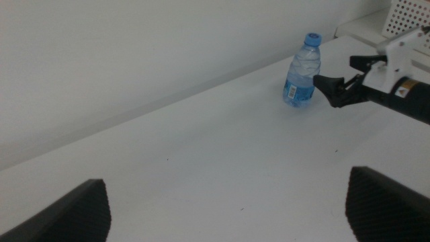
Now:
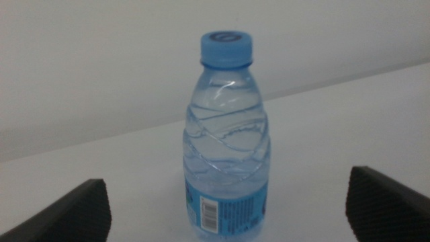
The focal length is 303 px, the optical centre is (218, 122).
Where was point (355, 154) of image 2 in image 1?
[230, 135]
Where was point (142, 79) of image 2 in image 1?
[92, 95]
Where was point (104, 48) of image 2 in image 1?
[63, 80]
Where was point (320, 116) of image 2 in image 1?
[214, 109]
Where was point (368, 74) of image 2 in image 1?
[254, 64]
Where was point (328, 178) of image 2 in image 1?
[213, 152]
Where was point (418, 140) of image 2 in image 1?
[266, 122]
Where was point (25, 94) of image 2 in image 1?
[12, 118]
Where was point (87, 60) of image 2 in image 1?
[53, 90]
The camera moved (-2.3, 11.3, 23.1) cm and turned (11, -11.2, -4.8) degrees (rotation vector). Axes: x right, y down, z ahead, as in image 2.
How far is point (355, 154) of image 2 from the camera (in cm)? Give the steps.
Match in image 1: (230, 135)
Lens distortion: small
With the camera's turn undone = (230, 135) rotated by (-11, 11.2, 4.8) degrees = (288, 199)
Parallax in x = 288 - 355 = -67 px
Pixels from centre = 288 - 218 = 70 px
Depth = (focal length × move right - pixels from centre × move ahead) / parallax = (303 × (-2.3) - 70 × 23.1) / (-67) = (-696.9 - 1617) / (-67) = -2313.9 / (-67) = 34.5 cm
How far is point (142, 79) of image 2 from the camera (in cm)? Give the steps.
Match in image 1: (92, 95)
Lens distortion: small
With the camera's turn undone = (92, 95) rotated by (-11, 11.2, 4.8) degrees = (157, 146)
Parallax in y = 146 - 79 = 67 px
Pixels from centre = 146 - 122 = 24 px
Depth = (focal length × move down - pixels from centre × move ahead) / parallax = (303 × 11.3 - 24 × 23.1) / 67 = (3423.9 - 554.4) / 67 = 2869.5 / 67 = 42.8 cm
